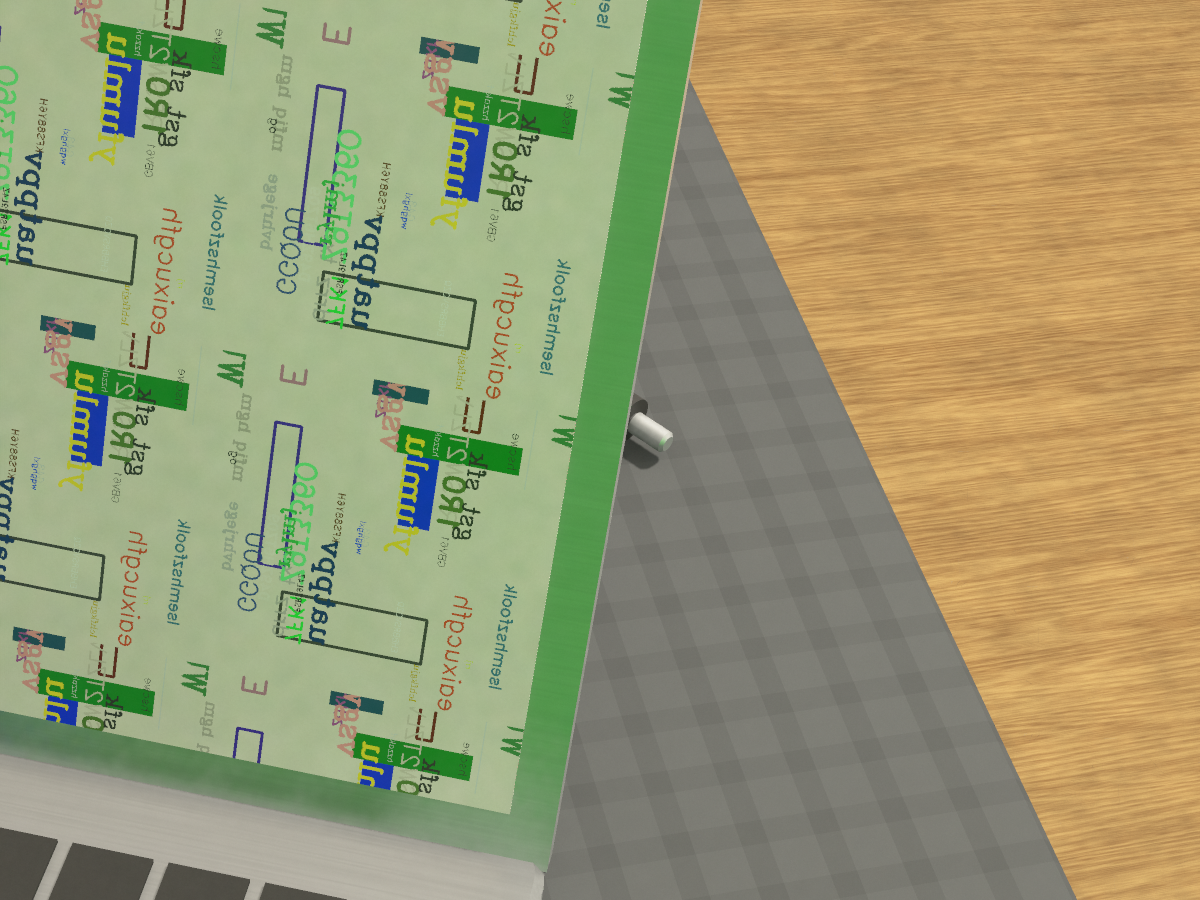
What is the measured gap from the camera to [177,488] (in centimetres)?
42.4

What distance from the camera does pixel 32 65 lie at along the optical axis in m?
0.403

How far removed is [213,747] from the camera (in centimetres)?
43.9

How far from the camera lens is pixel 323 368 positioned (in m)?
0.414

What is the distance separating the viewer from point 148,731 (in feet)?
1.443

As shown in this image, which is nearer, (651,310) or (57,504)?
(57,504)

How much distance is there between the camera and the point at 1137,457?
6.176 ft

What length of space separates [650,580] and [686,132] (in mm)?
170

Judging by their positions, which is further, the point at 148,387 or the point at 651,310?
the point at 651,310

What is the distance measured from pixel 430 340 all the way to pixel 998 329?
1620 mm

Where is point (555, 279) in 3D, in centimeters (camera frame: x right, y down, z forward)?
(-0.8, -3.1, 40.3)

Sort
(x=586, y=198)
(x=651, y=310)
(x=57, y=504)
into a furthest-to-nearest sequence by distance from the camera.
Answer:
1. (x=651, y=310)
2. (x=57, y=504)
3. (x=586, y=198)

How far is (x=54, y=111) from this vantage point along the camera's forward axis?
405 millimetres

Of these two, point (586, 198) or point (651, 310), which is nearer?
point (586, 198)

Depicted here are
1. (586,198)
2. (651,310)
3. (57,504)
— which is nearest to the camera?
(586,198)

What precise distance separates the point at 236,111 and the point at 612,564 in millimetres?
157

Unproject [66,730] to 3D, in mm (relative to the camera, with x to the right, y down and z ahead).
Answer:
(-105, 55, 443)

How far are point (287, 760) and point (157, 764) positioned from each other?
2.6cm

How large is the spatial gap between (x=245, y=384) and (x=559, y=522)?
0.208 ft

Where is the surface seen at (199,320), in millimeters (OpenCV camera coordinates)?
(-74, -24, 414)

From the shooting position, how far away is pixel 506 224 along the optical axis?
0.401 meters

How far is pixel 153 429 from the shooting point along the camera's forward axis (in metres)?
0.421

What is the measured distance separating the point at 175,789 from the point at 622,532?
127 mm
